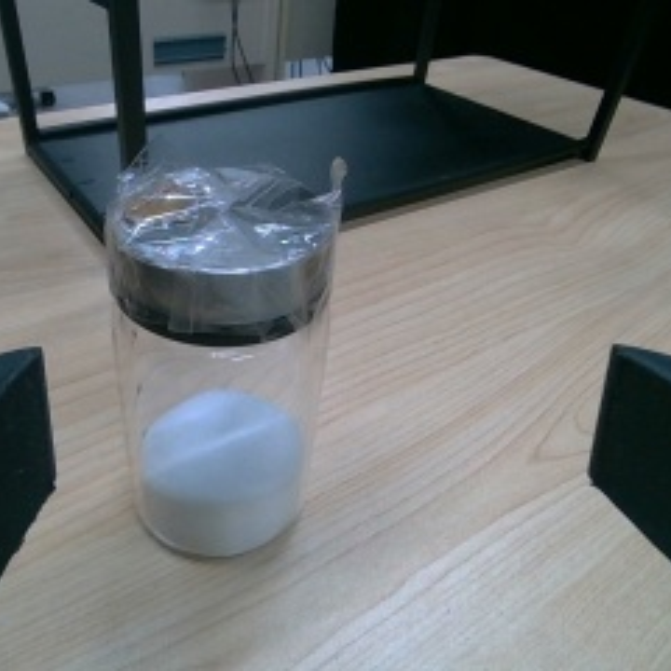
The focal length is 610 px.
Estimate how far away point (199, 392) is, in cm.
15.4
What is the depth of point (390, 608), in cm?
18.7
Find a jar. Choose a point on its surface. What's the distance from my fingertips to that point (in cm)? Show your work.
Where the fingertips would meet: pixel (306, 376), depth ≈ 11.4 cm
Jar: pixel (219, 233), depth ≈ 14.0 cm
Forward = object depth - fingertip depth = 14.0 - 11.4 = 2.6 cm
Right of the fingertips ≈ -1.8 cm
Down from the fingertips ≈ -3.1 cm
Total distance = sqrt(forward^2 + right^2 + down^2) = sqrt(2.6^2 + (-1.8)^2 + (-3.1)^2) = 4.4 cm
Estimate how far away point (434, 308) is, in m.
0.319
